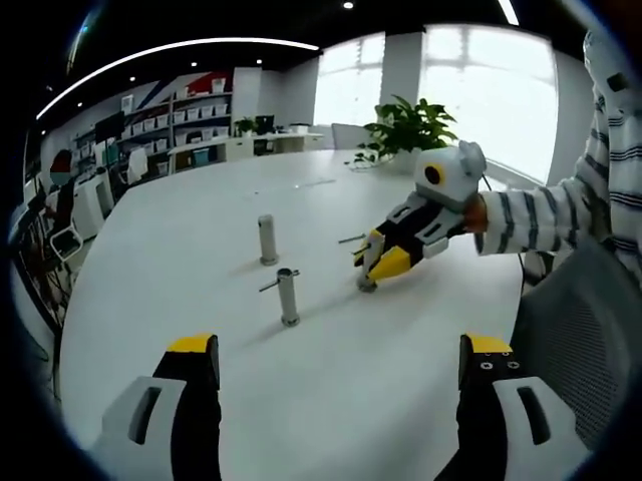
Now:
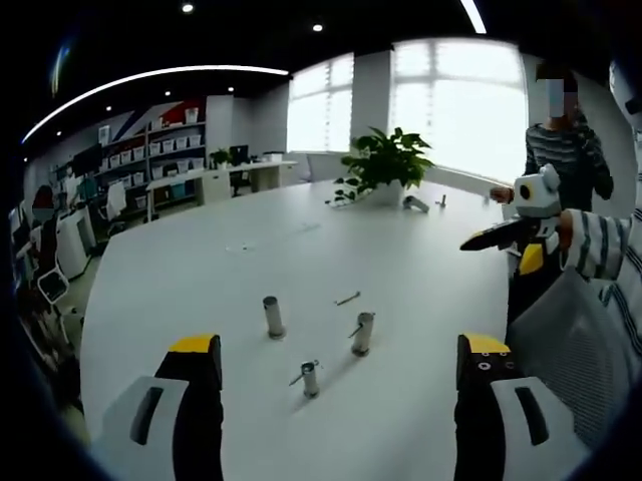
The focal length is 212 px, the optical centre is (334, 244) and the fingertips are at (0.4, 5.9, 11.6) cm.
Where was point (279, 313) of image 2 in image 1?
[274, 238]
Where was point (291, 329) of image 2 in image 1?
[285, 258]
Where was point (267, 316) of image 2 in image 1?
[260, 237]
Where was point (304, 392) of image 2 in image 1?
[282, 319]
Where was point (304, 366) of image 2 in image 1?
[280, 272]
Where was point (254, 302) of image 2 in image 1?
[254, 235]
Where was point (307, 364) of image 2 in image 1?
[284, 269]
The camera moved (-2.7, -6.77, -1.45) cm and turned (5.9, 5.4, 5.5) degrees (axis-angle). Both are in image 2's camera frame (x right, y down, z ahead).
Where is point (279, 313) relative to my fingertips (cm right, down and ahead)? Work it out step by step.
Match in image 1: (274, 238)
Lens distortion: too large to triangulate
Depth ≈ 26.5 cm
Right of the camera ≈ -7.3 cm
Down from the camera ≈ 9.2 cm
From the fingertips = (right, down, depth) - fingertips = (-7.3, 9.2, 26.5) - (0.4, 5.9, 11.6) = (-7.7, 3.3, 14.9) cm
Between the fingers? no
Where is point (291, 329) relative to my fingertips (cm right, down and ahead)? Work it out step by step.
Match in image 1: (285, 258)
Lens distortion: too large to triangulate
Depth ≈ 29.1 cm
Right of the camera ≈ -6.4 cm
Down from the camera ≈ 12.5 cm
From the fingertips = (right, down, depth) - fingertips = (-6.4, 12.5, 29.1) - (0.4, 5.9, 11.6) = (-6.8, 6.6, 17.5) cm
Between the fingers? no
